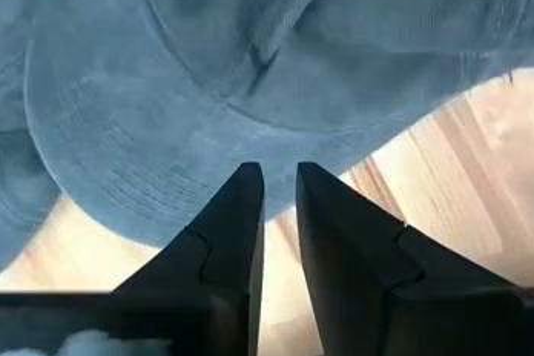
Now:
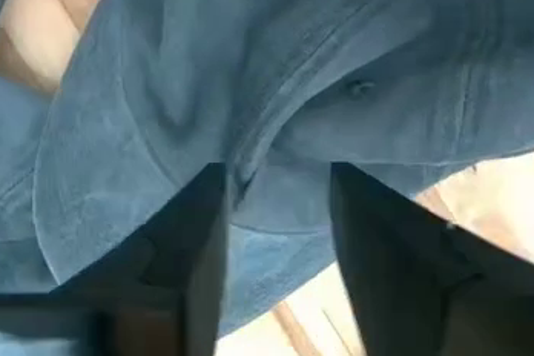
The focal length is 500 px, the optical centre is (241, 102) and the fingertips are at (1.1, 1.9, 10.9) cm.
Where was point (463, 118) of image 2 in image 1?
out of view
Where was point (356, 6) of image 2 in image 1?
out of view
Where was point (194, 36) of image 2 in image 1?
out of view
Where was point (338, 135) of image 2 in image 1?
[374, 16]
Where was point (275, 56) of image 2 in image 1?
out of view
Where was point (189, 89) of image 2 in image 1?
out of view
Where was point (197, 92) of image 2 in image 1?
out of view
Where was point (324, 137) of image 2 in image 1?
[357, 17]
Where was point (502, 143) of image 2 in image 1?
out of view
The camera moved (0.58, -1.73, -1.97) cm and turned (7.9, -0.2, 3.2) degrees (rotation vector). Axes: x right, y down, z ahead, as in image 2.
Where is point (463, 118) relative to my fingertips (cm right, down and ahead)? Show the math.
Same point in image 1: out of view, so can't triangulate
Depth ≈ 14.3 cm
Right of the camera = (x − centre x) × depth ÷ focal length = (463 − 241) × 14.3 ÷ 500 = 6.3 cm
Down from the camera = (y − centre y) × depth ÷ focal length = (118 − 102) × 14.3 ÷ 500 = 0.5 cm
Offset = (right, down, depth) − fingertips = (6.3, 0.5, 14.3) − (1.1, 1.9, 10.9) = (5.2, -1.4, 3.4) cm
Is that point where the fingertips would close? no
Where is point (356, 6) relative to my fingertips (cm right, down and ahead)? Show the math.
Same point in image 1: out of view, so can't triangulate
Depth ≈ 15.8 cm
Right of the camera = (x − centre x) × depth ÷ focal length = (356 − 241) × 15.8 ÷ 500 = 3.6 cm
Down from the camera = (y − centre y) × depth ÷ focal length = (6 − 102) × 15.8 ÷ 500 = -3.0 cm
Offset = (right, down, depth) − fingertips = (3.6, -3.0, 15.8) − (1.1, 1.9, 10.9) = (2.5, -4.9, 4.9) cm
Is that point where the fingertips would close? no
